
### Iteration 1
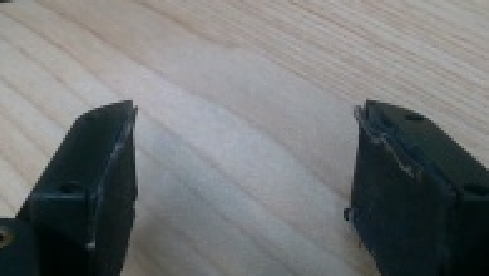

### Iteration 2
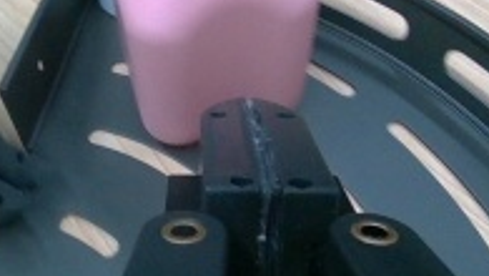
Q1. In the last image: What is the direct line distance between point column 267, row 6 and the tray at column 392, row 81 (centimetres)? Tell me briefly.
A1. Looks like 9.6 centimetres.


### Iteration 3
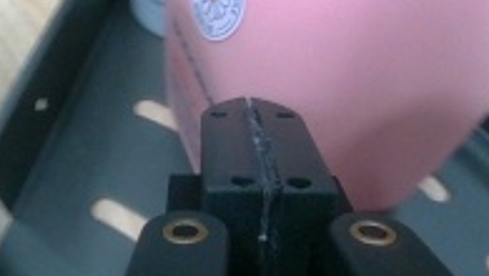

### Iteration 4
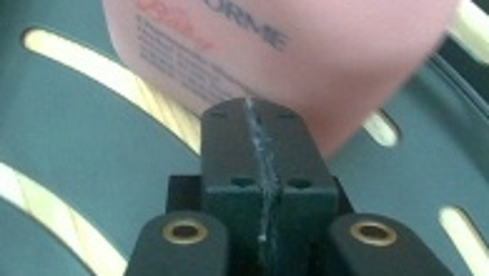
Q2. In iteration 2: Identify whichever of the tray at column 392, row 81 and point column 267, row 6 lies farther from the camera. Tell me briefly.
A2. The more distant is the tray at column 392, row 81.

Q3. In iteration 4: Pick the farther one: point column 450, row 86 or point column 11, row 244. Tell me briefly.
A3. That's point column 450, row 86.

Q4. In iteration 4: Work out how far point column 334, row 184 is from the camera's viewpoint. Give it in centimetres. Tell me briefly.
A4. Somewhere near 7.8 centimetres.

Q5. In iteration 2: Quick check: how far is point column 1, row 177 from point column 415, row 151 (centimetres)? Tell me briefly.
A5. Approximately 15.6 centimetres.

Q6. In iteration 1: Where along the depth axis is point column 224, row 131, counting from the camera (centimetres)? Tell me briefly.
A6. About 12.2 centimetres.

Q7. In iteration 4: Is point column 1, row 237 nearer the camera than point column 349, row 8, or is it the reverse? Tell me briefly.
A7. It looks like point column 349, row 8 is nearer.

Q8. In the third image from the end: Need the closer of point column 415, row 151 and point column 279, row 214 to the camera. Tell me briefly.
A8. Point column 279, row 214, it seems.

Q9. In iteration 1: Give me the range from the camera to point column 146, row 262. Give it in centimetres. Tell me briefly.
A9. Somewhere near 10.7 centimetres.

